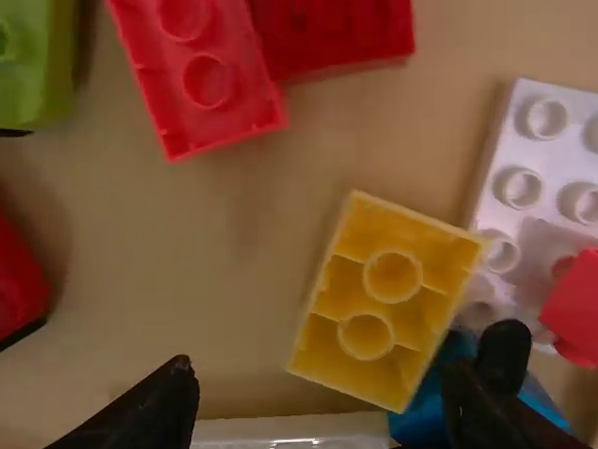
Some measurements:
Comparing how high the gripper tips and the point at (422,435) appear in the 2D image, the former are higher.
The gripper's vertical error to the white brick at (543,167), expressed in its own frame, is 2 in up.
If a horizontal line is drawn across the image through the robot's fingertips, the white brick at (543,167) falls above it.
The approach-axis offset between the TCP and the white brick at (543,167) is 1 in.
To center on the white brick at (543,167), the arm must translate right.
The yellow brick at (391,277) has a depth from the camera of 4 in.
